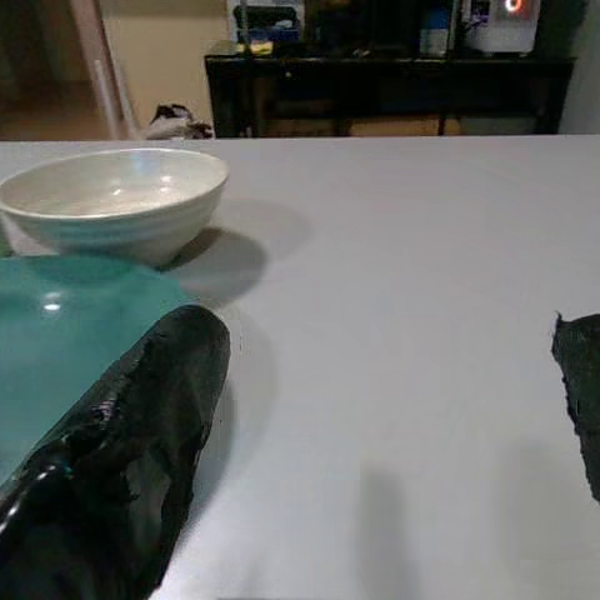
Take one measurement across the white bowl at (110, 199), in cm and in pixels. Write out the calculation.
Actual span ≈ 14.6 cm
Endpoints: (0, 183), (211, 214)
Apparent span = √((211 - 0)² + (214 - 183)²) = 213 px
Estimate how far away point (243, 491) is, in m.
0.21
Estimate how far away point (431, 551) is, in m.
0.19
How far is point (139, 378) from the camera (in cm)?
7.2
